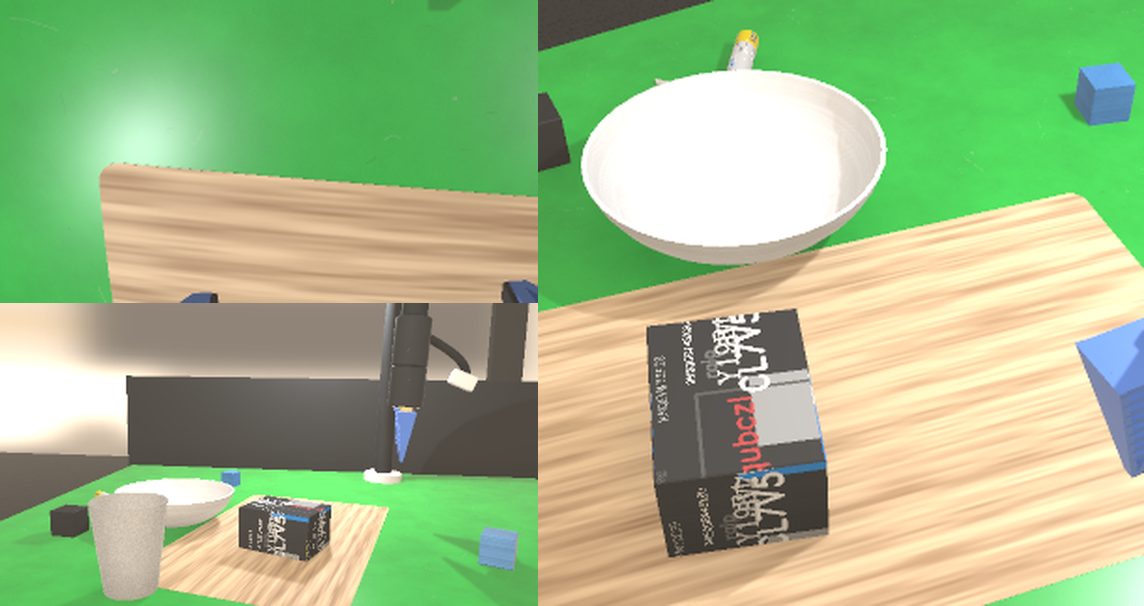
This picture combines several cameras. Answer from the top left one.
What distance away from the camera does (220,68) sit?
233 mm

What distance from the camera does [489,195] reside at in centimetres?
24.2

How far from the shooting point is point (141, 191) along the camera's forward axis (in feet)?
0.848

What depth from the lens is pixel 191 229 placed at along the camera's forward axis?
0.862 feet

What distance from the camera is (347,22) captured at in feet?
0.724

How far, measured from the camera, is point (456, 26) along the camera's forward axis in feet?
0.710

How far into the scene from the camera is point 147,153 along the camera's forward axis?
0.824 feet

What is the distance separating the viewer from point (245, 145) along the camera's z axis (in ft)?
0.804

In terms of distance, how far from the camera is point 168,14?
22.7cm
